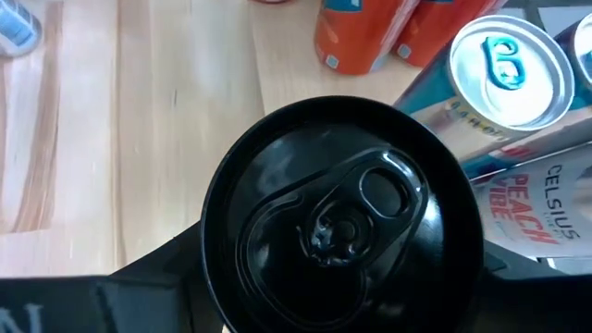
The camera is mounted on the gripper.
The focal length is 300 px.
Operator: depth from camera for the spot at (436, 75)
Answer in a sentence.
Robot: Judging by eye, the spot at (436, 75) is 5.0 inches from the camera.
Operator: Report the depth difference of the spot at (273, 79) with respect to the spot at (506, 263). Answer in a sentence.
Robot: With the spot at (506, 263) set to zero depth, the spot at (273, 79) sits at 7.8 inches.
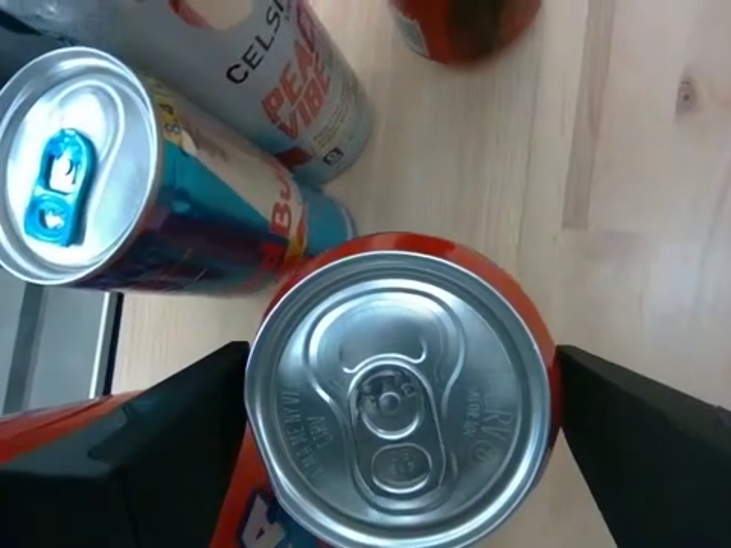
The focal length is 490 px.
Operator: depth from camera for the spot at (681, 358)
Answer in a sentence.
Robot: Judging by eye, the spot at (681, 358) is 8.8 inches from the camera.
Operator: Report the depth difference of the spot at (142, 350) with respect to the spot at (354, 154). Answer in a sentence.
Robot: With the spot at (354, 154) set to zero depth, the spot at (142, 350) sits at 1.3 inches.
